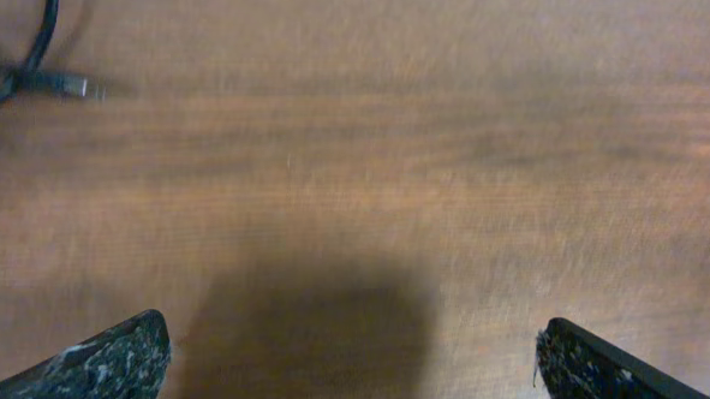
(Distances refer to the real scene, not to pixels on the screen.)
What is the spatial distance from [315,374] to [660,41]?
240 mm

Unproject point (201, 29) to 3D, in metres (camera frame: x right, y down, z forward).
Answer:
(-0.062, -0.069, 0.157)

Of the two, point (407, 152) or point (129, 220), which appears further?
point (407, 152)

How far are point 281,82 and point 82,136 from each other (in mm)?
70

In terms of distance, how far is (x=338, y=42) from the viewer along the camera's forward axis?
16.6 centimetres

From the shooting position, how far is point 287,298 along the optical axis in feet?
0.387

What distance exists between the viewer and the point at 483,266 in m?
0.132

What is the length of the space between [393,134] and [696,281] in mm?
127

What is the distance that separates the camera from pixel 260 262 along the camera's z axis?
12.1 cm

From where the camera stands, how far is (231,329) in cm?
11.2

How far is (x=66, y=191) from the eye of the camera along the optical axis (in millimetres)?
122

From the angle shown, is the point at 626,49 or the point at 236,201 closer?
the point at 236,201

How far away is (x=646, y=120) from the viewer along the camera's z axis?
0.176 metres

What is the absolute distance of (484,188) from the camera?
146 mm

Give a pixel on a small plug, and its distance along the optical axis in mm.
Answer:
(71, 88), 135 mm

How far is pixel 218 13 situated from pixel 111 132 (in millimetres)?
68

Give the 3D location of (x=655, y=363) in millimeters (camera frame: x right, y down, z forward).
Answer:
(100, 55, 126)

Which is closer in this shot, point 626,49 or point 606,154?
point 606,154
